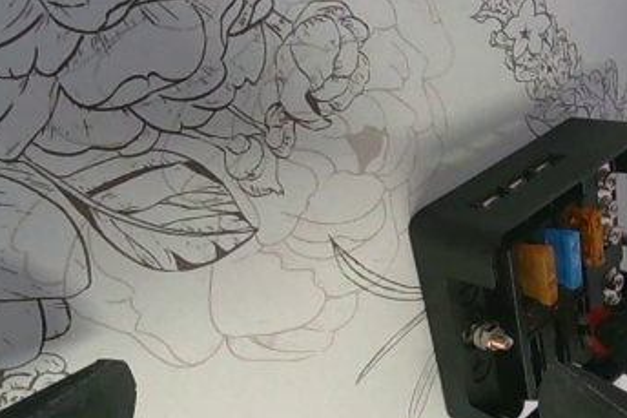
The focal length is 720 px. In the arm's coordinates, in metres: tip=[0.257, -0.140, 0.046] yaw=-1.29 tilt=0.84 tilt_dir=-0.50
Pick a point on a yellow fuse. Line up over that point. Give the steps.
Yellow fuse: at (534, 258)
Where the gripper would land: (211, 319)
Error right in the picture ≈ 0.091 m
Error up in the picture ≈ 0.007 m
Picture right, in the arm's axes = (cos(yaw), sin(yaw)) = (cos(-1.29), sin(-1.29)) = (0.277, -0.961)
Picture up, in the arm's axes = (-sin(yaw), cos(yaw)) = (0.961, 0.277)
Move = error right * picture right + error up * picture up = 0.091 * (0.277, -0.961) + 0.007 * (0.961, 0.277) = (0.032, -0.086) m
New position = tip + move = (0.257, -0.140) + (0.032, -0.086) = (0.289, -0.226) m
Length of the move = sqrt(0.032^2 + (-0.086)^2) = 0.092 m
Lined up to begin with (within 0.02 m)? 0.092 >= 0.02, so no
